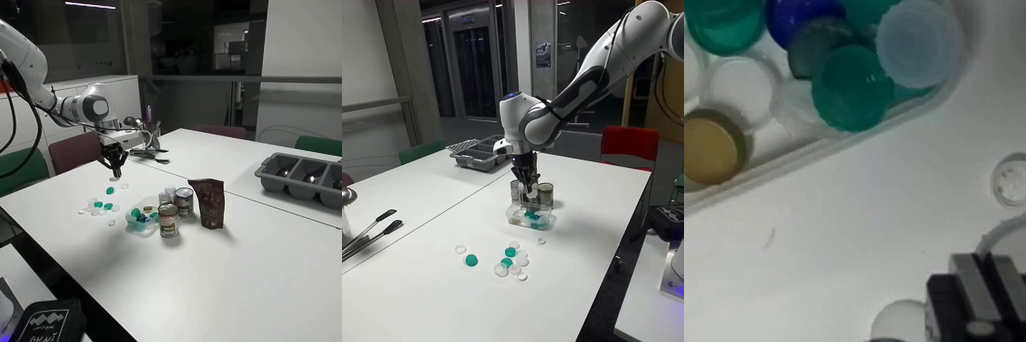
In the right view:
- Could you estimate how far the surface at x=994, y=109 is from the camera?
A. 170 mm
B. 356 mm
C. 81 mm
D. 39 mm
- B.
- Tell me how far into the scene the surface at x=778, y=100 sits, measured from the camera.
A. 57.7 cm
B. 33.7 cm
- B.
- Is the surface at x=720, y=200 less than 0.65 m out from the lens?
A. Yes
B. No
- A.
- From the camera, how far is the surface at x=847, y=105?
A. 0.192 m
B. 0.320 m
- B.
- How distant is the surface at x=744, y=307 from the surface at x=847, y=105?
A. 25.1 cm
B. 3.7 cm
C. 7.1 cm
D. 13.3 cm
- D.
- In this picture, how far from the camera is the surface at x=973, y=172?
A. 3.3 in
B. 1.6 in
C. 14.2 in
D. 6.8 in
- C.
